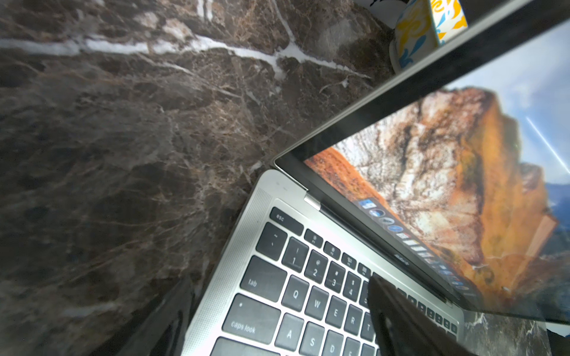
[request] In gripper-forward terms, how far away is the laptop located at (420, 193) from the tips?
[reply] 3.0 cm
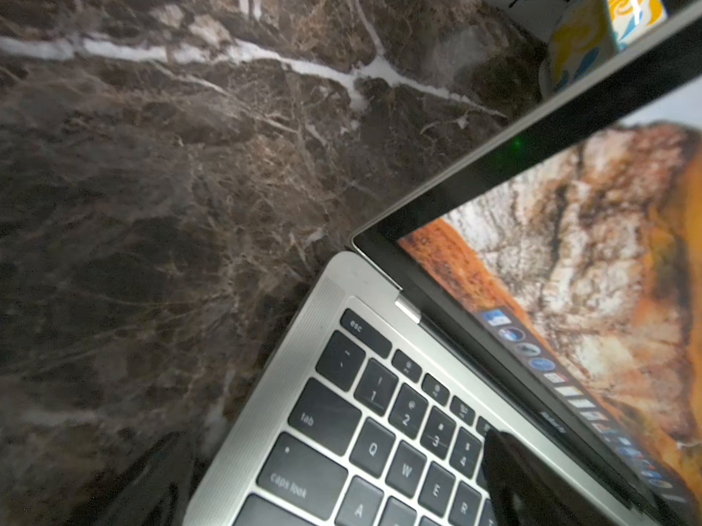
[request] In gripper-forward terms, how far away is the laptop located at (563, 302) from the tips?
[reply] 2.8 cm
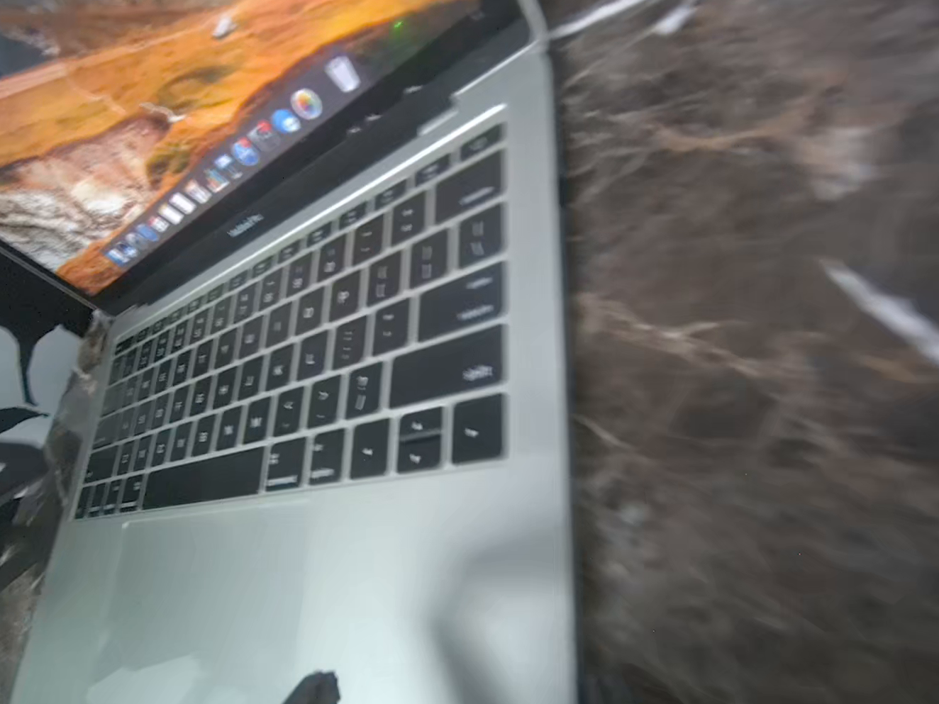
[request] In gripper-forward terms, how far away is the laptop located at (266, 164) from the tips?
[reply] 15.6 cm
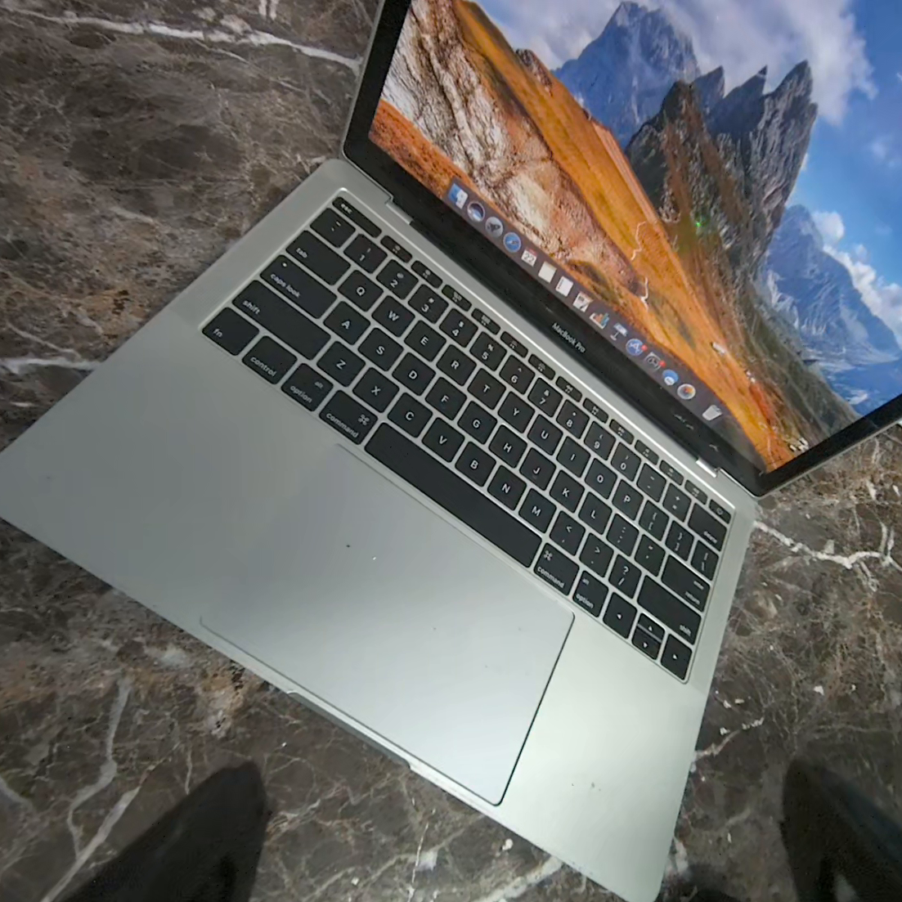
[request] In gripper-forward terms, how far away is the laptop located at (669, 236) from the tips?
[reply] 21.5 cm
